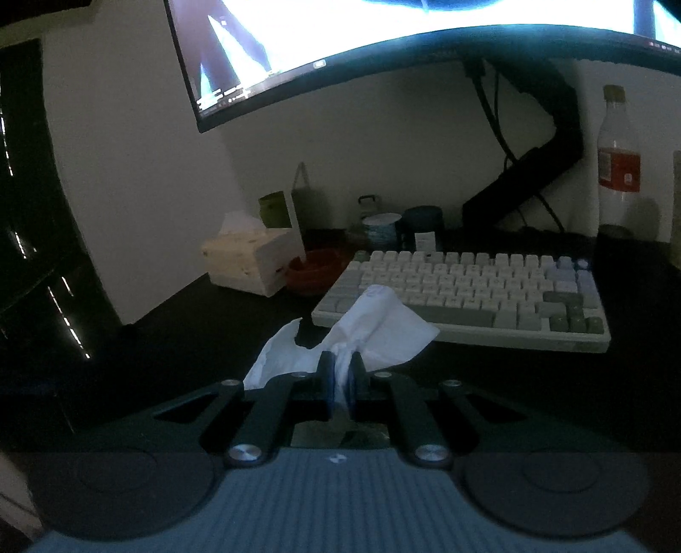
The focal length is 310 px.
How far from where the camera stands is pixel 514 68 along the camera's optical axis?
29.1 cm

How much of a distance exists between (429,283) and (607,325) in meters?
0.195

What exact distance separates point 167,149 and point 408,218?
0.677 metres

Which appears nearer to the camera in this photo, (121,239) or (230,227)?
(230,227)

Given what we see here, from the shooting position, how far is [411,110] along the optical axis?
0.459 metres

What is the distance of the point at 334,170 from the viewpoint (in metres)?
0.584

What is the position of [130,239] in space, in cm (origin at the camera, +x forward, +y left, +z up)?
(86.9, 66.7, 14.4)

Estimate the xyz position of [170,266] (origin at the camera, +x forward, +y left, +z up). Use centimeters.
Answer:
(89.7, 51.4, 5.4)

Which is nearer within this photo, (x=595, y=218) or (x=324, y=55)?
(x=324, y=55)

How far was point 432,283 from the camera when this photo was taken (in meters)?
0.331

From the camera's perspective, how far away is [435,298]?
12.17 inches

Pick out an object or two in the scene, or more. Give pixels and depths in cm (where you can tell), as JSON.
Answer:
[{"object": "crumpled white tissue", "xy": [374, 327], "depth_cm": 15.1}, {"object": "cream tissue box", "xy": [250, 260], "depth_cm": 41.7}, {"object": "curved monitor", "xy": [383, 34], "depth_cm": 20.9}, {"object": "red label", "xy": [617, 166]}, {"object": "dark red dish", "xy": [315, 272], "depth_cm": 41.3}, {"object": "pale keyboard", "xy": [468, 293], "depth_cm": 30.0}]

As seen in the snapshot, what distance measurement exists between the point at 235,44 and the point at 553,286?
42.4 cm

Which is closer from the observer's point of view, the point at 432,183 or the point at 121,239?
the point at 432,183

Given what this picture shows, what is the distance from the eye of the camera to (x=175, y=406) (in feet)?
0.230

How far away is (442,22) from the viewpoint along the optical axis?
18.3 centimetres

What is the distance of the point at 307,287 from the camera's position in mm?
414

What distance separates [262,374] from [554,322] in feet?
0.818
